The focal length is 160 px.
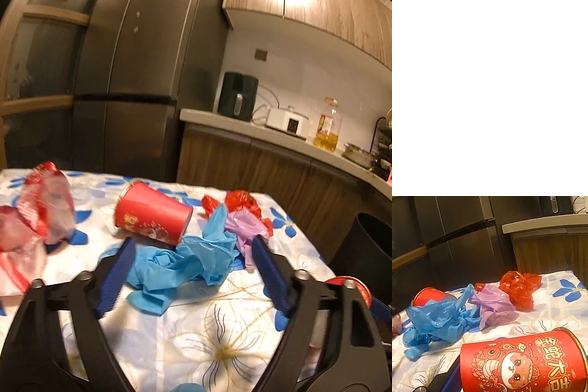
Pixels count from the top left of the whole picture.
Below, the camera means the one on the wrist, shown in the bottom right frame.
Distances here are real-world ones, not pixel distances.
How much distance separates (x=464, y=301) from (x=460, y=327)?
0.047m

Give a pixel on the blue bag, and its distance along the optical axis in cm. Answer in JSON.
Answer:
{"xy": [439, 321], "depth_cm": 22.1}

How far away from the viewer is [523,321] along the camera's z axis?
25.2 cm

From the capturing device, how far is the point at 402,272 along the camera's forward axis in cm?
120.2

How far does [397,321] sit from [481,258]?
0.656 m

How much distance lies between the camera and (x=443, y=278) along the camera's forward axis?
4.195ft

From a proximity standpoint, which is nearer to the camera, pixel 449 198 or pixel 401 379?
pixel 401 379

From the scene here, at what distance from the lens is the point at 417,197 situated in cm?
106.7

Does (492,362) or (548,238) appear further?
(548,238)

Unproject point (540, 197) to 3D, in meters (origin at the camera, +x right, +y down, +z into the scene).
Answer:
(0.297, -0.661, 0.940)

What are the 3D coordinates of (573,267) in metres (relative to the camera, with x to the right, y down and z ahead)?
(0.395, -0.138, 0.722)

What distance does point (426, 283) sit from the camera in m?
1.376

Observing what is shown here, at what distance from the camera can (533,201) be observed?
3.584 feet

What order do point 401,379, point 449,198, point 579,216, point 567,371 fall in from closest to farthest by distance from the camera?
point 567,371
point 401,379
point 579,216
point 449,198

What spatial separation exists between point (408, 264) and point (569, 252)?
117.1cm

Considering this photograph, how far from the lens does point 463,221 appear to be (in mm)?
868

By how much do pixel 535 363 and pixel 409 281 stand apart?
53.90 inches

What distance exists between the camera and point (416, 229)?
1.286m
